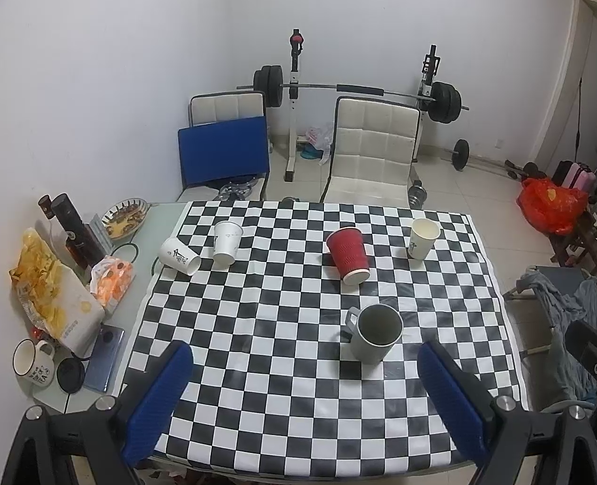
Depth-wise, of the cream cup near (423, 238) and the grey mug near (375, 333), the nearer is the grey mug.
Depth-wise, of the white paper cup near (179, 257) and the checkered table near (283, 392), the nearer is the checkered table.
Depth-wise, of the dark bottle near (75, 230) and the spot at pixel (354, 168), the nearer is the dark bottle near (75, 230).
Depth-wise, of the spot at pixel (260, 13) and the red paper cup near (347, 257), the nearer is the red paper cup near (347, 257).
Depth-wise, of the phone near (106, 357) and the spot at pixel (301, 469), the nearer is the spot at pixel (301, 469).
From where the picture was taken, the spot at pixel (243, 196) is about 131.4 cm away.
